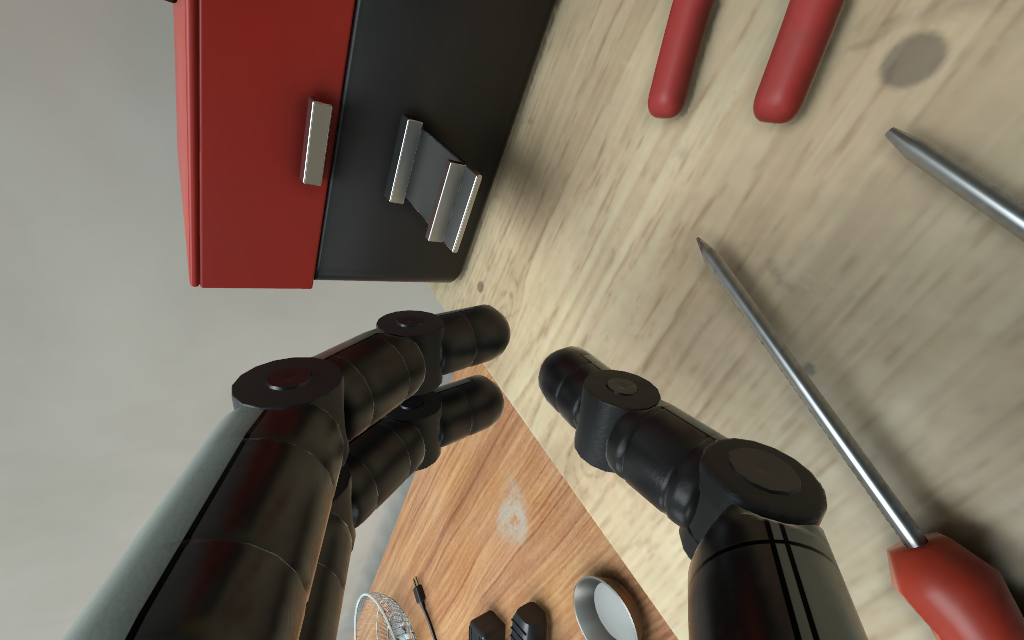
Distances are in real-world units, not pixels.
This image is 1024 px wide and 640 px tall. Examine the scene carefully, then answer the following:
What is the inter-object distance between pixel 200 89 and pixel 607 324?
187 mm

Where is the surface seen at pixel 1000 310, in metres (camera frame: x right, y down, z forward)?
(0.116, -0.002, 0.102)

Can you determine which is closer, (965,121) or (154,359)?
(965,121)

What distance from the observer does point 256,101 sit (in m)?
0.172

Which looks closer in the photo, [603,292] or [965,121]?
[965,121]

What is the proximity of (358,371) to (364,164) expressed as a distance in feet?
0.519

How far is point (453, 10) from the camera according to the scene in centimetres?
18.9

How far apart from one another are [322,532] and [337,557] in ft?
0.072

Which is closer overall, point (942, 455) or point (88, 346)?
point (942, 455)

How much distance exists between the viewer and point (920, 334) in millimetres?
114

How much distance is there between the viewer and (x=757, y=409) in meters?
0.146

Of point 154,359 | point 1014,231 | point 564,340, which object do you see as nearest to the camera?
point 1014,231

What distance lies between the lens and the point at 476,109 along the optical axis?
22.2 centimetres

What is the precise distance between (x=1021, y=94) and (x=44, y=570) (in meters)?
1.019

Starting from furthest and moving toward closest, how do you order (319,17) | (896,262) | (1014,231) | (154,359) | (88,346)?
(154,359) > (88,346) > (319,17) > (896,262) > (1014,231)

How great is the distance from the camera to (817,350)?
132mm

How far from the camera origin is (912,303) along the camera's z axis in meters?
0.115

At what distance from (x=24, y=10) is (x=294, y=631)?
0.489 m

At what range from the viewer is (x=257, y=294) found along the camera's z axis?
1.722 feet

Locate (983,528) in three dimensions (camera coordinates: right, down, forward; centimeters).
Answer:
(11.6, 5.1, 10.6)

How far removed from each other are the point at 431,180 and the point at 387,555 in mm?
1073

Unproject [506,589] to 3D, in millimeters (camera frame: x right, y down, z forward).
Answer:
(-8, 411, 655)

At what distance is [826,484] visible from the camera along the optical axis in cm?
13.1
